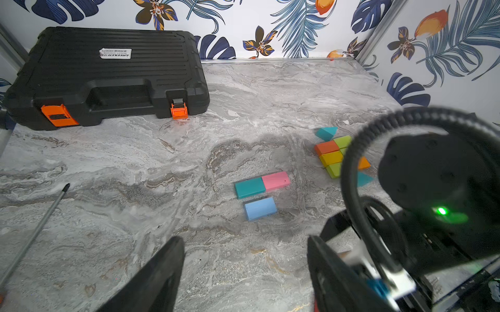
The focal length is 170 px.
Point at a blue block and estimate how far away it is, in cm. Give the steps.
Position in the image: (259, 208)
Edge pixels: (246, 213), (275, 204)
Size in the image = sqrt((275 - 246)^2 + (213 - 204)^2) = 30 px
True size: about 6.3 cm
Distance = focal length * true size / size in the image = 170 * 6.3 / 30 = 35.7 cm
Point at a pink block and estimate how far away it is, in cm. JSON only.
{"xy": [276, 181], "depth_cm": 37.8}
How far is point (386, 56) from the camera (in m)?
0.711
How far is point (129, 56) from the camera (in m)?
0.423
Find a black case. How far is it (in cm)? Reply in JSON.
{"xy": [101, 88], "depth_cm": 37.0}
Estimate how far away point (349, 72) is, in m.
0.708
